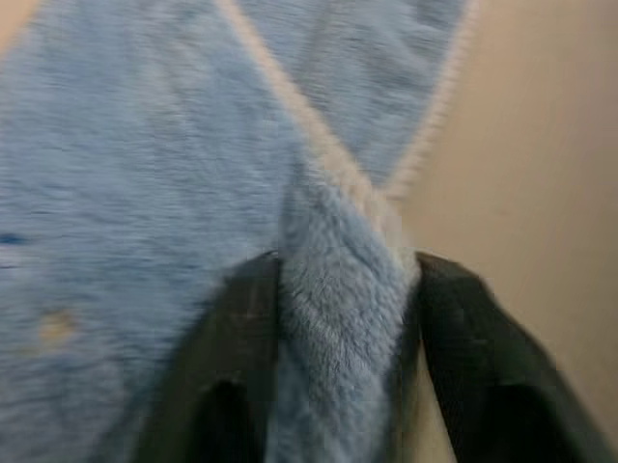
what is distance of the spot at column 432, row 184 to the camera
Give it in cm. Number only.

10.8

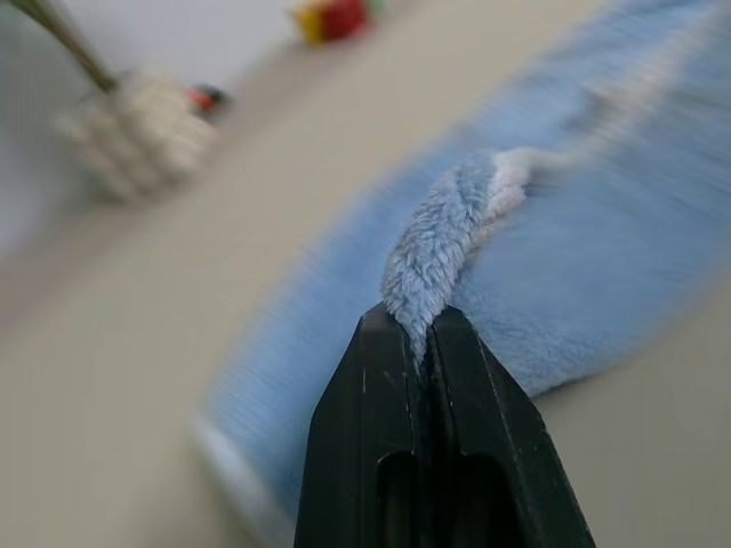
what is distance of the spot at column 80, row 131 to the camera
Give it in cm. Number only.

37.8

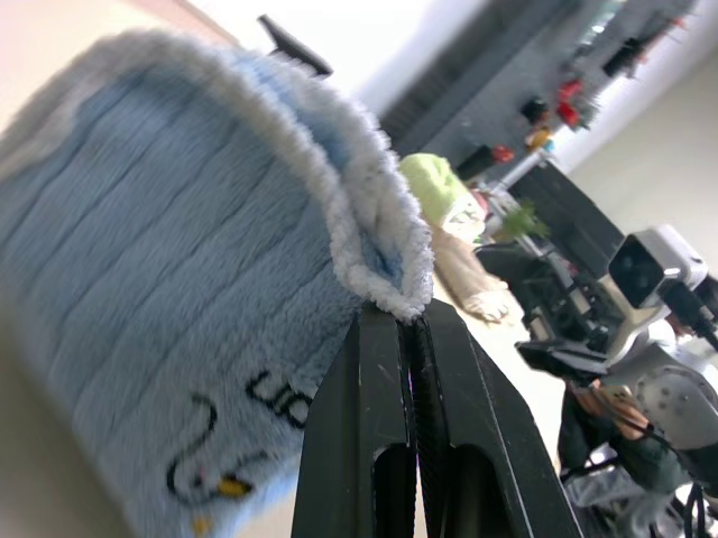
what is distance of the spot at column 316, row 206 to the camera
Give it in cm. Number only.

9.9

